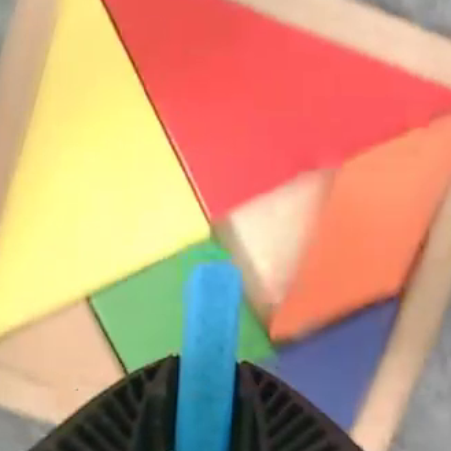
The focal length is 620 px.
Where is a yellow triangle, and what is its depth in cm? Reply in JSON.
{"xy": [102, 204], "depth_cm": 15.2}
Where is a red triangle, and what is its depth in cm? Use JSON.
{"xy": [261, 102], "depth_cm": 14.9}
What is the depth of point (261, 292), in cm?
16.1
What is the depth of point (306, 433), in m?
0.105
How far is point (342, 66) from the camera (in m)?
0.148
